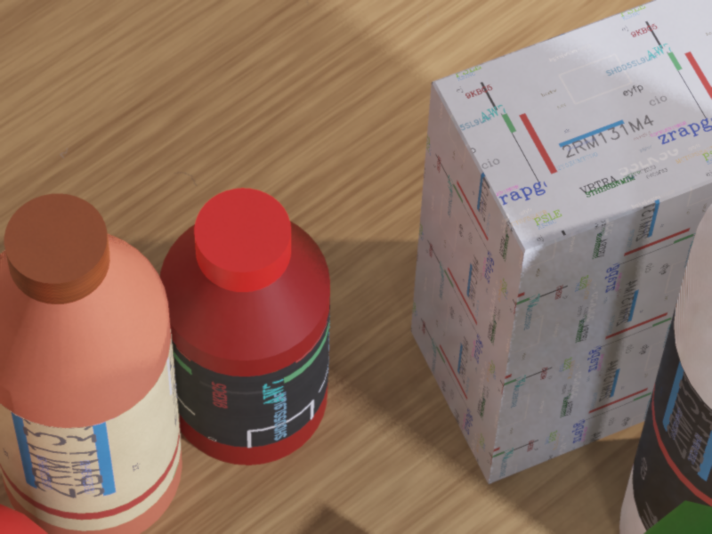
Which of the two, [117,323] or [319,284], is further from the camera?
[319,284]

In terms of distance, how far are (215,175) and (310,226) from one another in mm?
40

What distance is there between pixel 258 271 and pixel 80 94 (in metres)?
0.19

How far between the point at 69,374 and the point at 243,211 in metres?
0.08

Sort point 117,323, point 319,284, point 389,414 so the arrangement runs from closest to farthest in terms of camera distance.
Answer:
1. point 117,323
2. point 319,284
3. point 389,414

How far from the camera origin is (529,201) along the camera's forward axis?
785 millimetres

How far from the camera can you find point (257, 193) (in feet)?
2.76

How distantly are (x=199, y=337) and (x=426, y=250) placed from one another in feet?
0.28

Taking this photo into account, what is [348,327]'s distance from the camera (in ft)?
3.12

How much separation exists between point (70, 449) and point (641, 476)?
182 mm

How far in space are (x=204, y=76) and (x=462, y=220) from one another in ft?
0.66

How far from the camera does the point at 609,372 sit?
88.2cm

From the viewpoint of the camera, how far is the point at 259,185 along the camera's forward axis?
0.98m

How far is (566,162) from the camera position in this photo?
79.2cm

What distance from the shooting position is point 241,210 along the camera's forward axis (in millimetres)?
838

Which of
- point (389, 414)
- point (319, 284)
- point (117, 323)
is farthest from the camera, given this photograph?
point (389, 414)

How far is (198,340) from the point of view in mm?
853

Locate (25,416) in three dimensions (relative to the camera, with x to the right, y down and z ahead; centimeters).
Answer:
(-10.1, 4.6, 82.3)

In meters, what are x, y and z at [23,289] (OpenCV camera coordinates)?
(-0.097, 0.007, 0.786)

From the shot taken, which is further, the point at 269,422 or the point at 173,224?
the point at 173,224

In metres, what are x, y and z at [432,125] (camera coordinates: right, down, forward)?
(0.023, -0.043, 0.822)

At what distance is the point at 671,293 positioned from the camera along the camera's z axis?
84.8 centimetres

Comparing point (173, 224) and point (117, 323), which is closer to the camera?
point (117, 323)
